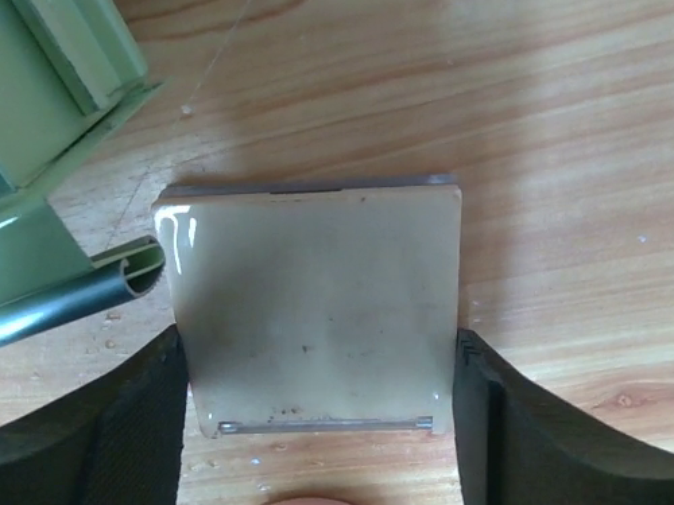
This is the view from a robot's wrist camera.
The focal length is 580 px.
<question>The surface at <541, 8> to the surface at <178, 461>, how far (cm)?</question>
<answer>approximately 12.0 centimeters</answer>
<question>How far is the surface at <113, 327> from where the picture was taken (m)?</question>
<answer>approximately 0.152 meters</answer>
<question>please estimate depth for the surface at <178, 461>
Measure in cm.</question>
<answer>approximately 12.4 centimeters</answer>
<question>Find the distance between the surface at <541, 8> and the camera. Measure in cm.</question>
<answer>approximately 11.5 centimeters</answer>
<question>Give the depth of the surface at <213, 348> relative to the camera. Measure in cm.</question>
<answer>approximately 13.6 centimeters</answer>
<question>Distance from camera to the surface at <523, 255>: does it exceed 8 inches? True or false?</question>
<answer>false</answer>
